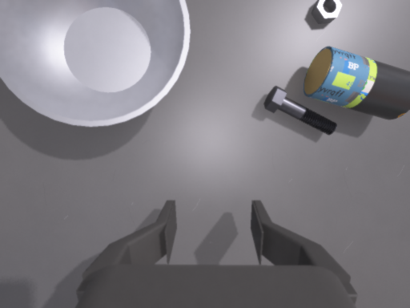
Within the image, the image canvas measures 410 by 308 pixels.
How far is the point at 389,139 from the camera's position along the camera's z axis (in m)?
0.183

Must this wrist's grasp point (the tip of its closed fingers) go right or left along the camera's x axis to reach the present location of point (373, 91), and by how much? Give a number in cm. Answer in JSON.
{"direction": "right", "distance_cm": 9.9}

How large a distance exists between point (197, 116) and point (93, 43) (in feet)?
0.272

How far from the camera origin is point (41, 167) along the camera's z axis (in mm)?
160

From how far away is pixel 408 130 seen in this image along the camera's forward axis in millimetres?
185

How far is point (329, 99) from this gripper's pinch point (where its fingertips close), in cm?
10.7

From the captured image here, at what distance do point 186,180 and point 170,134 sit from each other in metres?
0.035

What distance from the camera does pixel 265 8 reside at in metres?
0.172

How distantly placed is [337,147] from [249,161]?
0.221ft

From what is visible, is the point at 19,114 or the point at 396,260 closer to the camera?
the point at 19,114

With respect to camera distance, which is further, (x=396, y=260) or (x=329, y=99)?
(x=396, y=260)

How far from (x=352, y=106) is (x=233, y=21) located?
10.1 cm

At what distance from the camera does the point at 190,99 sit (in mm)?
169

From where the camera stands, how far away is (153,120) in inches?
6.56

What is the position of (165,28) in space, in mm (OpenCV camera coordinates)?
(-25, -79, 152)

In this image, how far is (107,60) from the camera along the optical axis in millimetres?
159

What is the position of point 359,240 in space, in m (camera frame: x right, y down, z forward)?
(0.117, 0.066, 0.183)

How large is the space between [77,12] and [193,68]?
0.083 meters

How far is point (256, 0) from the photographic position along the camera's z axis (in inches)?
6.76

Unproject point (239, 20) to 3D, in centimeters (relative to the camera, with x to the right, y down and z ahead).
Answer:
(2.4, -9.5, 17.1)

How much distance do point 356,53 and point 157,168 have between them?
0.170 m

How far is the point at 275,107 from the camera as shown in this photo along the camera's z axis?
0.162 m

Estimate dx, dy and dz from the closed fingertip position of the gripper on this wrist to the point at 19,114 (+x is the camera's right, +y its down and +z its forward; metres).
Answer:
(-0.128, -0.065, 0.003)

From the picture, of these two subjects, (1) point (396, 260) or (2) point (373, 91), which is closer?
(2) point (373, 91)

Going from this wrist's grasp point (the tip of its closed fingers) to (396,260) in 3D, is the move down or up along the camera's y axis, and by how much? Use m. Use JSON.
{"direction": "down", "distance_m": 0.044}
